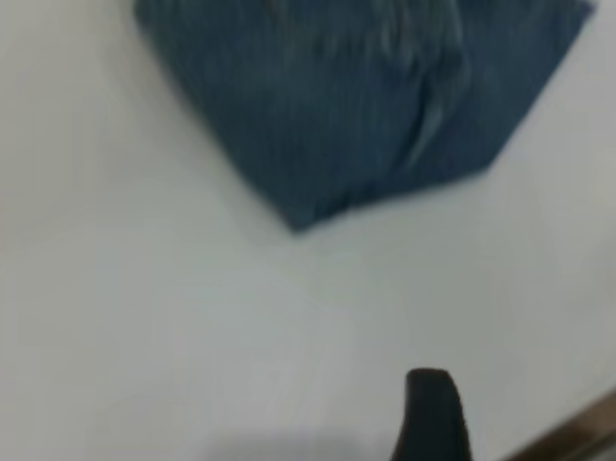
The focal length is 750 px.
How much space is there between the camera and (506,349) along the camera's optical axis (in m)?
0.517

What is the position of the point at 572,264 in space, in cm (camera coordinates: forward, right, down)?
(53.5, 19.1, 2.5)

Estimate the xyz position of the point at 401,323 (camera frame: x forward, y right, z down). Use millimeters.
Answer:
(515, 64, 65)

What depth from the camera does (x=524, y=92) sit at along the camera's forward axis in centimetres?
55.9

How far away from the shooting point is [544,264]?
534 mm

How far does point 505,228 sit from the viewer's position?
539 millimetres

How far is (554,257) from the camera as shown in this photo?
53.5 centimetres

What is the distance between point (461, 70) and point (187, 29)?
197mm

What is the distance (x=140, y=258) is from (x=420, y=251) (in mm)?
194

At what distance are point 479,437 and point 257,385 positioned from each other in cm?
15.4

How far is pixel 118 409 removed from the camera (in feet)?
1.594

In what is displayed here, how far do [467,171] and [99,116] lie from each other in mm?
263

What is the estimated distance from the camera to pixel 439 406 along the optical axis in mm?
114

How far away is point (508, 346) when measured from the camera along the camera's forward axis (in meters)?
0.517

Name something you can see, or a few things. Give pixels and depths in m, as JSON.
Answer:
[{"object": "pants", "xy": [342, 92], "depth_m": 0.529}]
